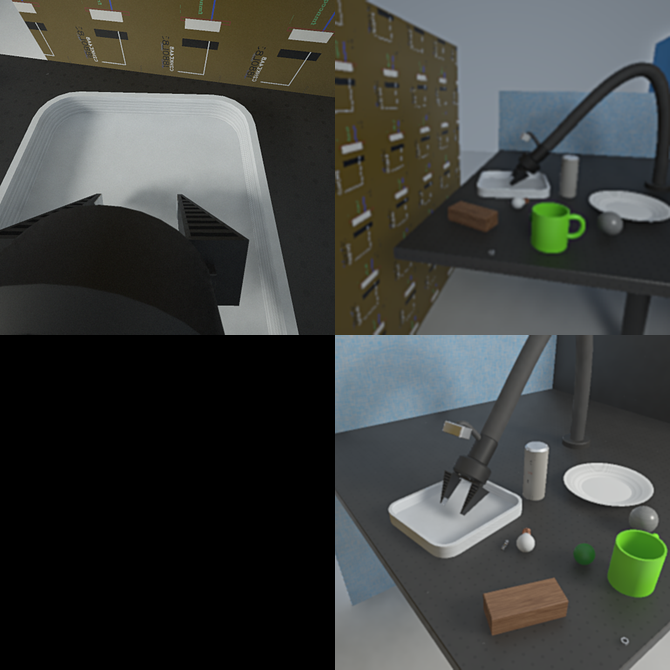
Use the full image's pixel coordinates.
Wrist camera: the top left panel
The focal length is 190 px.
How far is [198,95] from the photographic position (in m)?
0.19

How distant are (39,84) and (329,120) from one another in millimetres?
353

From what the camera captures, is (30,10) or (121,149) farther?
(30,10)

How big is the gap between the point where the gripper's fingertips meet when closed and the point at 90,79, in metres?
0.19

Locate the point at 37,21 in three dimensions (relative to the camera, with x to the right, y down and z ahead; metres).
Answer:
(-0.344, -0.387, 0.500)

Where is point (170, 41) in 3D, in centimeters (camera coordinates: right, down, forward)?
(0.7, -31.8, 47.4)

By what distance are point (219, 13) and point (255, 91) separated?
0.953 ft

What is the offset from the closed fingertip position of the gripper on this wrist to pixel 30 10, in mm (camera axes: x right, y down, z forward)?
(-325, -425, 325)

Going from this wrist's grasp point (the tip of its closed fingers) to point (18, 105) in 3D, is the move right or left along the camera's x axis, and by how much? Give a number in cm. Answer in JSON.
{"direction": "left", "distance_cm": 15.7}

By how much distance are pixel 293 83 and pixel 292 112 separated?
1.253ft

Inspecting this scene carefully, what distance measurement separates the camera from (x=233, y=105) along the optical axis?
0.19 metres

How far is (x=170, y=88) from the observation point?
23.8cm

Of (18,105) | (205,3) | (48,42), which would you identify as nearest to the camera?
(18,105)

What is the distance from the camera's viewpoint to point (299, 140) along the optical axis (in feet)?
0.66

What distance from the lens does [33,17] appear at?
19.42 inches

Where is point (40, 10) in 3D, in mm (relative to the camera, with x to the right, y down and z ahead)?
(-320, -394, 475)

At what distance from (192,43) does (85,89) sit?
35.2cm

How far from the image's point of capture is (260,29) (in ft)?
1.35

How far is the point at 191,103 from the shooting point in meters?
0.20

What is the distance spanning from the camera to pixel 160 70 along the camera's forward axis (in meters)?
0.55

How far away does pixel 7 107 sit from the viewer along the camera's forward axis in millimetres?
226

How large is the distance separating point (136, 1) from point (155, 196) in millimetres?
465

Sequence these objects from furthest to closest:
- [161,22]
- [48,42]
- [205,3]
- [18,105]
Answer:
1. [48,42]
2. [161,22]
3. [205,3]
4. [18,105]

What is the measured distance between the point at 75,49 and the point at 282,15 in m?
0.53

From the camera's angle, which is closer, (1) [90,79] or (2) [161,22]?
(1) [90,79]

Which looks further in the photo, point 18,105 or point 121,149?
point 18,105
